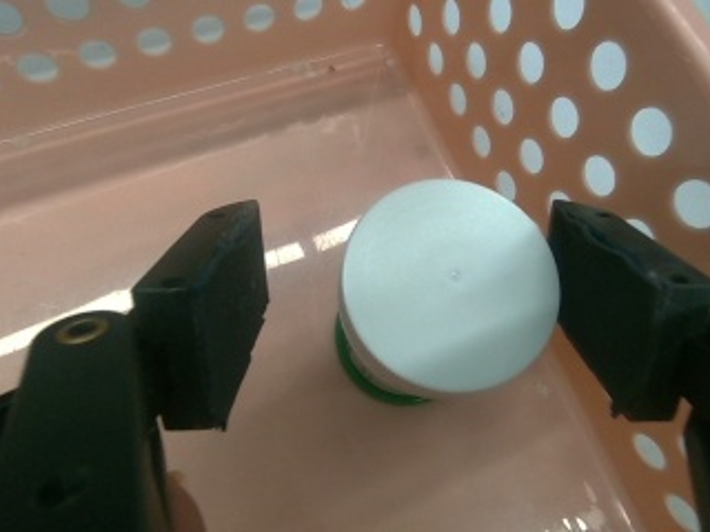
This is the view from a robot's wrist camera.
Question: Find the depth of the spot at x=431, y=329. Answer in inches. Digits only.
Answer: 3.3

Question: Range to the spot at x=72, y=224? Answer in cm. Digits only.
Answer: 13.9

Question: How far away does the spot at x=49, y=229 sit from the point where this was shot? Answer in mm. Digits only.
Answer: 139

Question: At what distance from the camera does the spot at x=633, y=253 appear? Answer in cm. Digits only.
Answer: 6.9

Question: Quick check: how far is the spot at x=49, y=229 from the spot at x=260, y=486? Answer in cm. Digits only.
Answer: 9.2

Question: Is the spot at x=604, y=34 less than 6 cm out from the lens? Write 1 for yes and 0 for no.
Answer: 0

